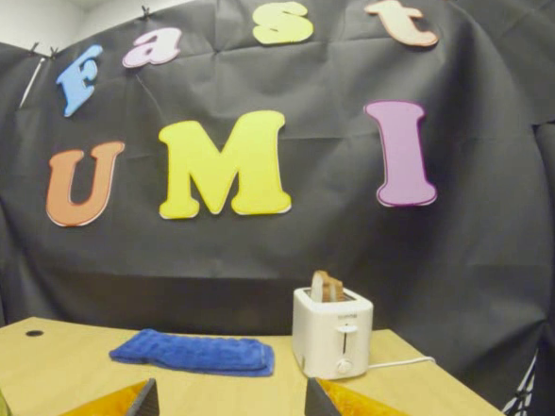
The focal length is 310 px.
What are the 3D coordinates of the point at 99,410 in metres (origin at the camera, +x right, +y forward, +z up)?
(-0.073, 0.084, -0.096)

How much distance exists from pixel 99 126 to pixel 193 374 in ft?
2.974

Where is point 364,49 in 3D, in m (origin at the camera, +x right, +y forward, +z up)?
(0.277, 0.777, 0.547)

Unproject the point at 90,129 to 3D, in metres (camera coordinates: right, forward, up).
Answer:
(-0.625, 0.875, 0.333)

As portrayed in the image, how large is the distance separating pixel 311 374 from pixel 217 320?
13.06 inches

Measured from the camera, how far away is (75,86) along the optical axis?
940 mm

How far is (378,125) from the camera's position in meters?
0.717

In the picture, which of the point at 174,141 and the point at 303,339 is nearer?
the point at 303,339

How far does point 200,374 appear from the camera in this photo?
0.500 m

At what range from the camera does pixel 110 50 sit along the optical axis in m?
0.955

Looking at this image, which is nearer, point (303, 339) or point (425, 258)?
point (303, 339)

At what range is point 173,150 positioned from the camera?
2.678ft

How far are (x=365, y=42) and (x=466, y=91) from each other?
0.336 metres

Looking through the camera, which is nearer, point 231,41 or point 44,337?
point 44,337

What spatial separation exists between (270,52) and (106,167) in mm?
656

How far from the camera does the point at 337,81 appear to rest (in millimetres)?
783

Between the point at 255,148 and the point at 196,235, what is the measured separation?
0.299 meters

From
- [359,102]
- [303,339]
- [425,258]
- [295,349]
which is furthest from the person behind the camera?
[359,102]

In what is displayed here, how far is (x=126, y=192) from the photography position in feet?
2.623

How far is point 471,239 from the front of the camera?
63.1 centimetres

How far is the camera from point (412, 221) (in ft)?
2.235

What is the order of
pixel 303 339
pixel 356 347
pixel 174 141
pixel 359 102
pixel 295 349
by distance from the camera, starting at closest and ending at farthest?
pixel 356 347
pixel 303 339
pixel 295 349
pixel 359 102
pixel 174 141

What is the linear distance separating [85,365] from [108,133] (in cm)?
78.9
